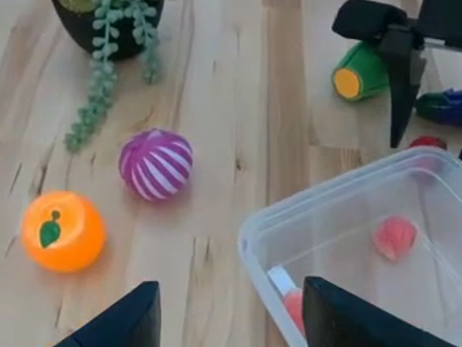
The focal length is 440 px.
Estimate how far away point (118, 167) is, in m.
0.321
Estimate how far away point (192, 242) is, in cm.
31.9
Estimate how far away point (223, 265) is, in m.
0.310
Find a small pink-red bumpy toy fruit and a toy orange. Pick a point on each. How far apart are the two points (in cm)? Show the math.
Small pink-red bumpy toy fruit: pixel (395, 233), depth ≈ 30.7 cm
Toy orange: pixel (61, 223), depth ≈ 27.2 cm
Offset across the image ≈ 22.6 cm
Depth offset = 30.7 - 27.2 = 3.5 cm
Total distance = √(offset across the image² + depth offset²) = √(22.6² + 3.5²) = 22.9 cm
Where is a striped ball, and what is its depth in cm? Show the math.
Position in the image: (156, 151)
Opposite edges: (155, 129), (155, 201)
Apparent size = 201 - 129 = 72 px
Actual size ≈ 5.0 cm
Distance from the camera = focal length · actual size / apparent size = 440 · 5.0 / 72 = 30.6 cm
